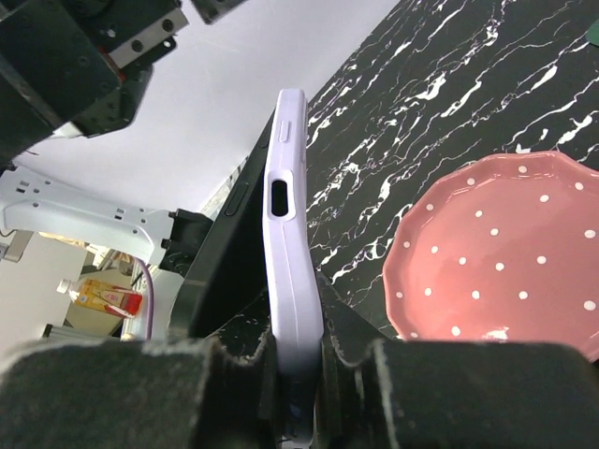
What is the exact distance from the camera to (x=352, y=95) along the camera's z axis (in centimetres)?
57.8

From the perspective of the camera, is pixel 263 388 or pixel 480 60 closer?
pixel 263 388

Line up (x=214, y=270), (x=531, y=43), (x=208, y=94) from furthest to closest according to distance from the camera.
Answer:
(x=208, y=94)
(x=531, y=43)
(x=214, y=270)

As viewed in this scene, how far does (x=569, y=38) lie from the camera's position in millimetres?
337

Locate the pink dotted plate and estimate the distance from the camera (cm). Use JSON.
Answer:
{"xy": [505, 253], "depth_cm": 29.2}

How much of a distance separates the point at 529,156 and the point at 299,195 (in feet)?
0.872

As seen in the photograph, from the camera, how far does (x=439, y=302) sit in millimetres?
318

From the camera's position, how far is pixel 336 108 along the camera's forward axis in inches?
23.58

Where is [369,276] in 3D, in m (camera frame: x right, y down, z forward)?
(0.072, 0.052, 0.402)

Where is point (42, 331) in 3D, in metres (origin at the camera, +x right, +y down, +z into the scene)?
(-1.502, 0.595, 2.089)

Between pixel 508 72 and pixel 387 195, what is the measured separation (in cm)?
17.6

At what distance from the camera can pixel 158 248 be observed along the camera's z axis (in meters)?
0.462

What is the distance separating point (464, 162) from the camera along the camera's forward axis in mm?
368

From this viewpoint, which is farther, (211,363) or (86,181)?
(86,181)

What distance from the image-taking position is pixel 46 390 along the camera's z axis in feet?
0.102

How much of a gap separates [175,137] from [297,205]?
2.296 feet

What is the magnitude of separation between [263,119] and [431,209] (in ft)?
1.577
